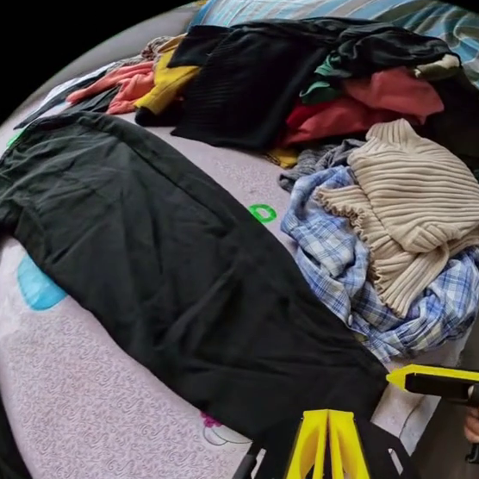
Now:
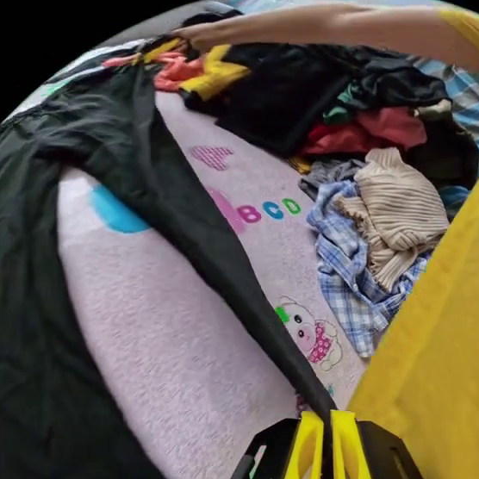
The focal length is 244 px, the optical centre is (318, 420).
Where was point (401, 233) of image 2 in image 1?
[419, 227]
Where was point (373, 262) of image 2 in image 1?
[378, 275]
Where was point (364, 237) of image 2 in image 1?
[363, 240]
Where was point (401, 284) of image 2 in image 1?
[423, 303]
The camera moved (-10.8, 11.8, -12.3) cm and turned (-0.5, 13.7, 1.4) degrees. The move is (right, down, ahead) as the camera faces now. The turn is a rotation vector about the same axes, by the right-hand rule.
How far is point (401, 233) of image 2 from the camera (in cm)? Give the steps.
Match in image 1: (419, 227)
Lens distortion: too large to triangulate
Estimated depth ≈ 44.4 cm
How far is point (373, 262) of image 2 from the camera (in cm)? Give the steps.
Match in image 1: (378, 275)
Lens distortion: too large to triangulate
Estimated depth ≈ 44.8 cm
